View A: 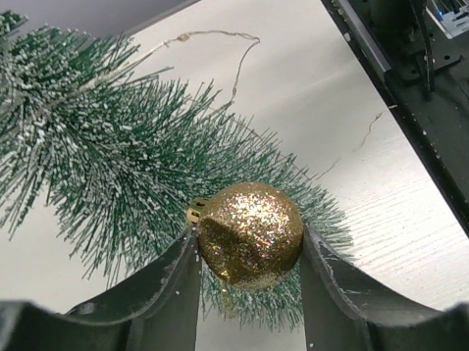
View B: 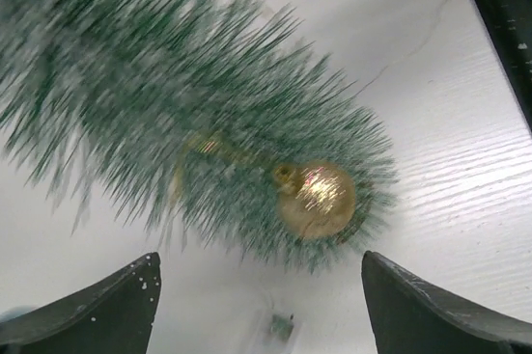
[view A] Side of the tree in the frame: left.
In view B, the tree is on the left.
